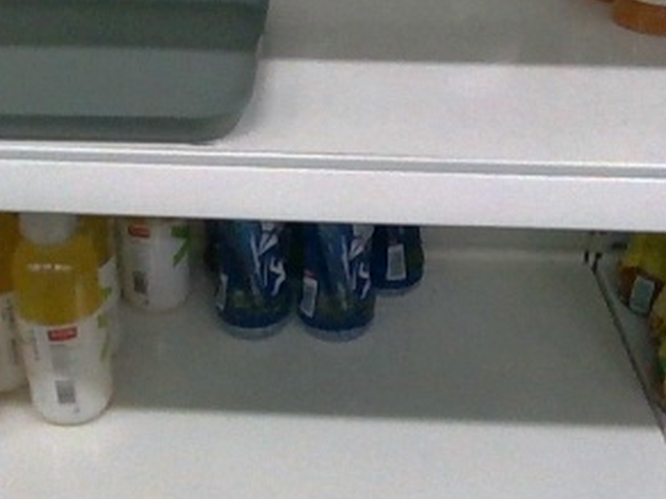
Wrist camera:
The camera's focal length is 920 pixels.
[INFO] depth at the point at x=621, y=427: 74 cm
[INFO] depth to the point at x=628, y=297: 86 cm
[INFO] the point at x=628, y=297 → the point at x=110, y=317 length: 47 cm
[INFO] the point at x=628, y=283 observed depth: 86 cm
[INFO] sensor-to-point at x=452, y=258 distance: 92 cm
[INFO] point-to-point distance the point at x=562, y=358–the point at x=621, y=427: 8 cm
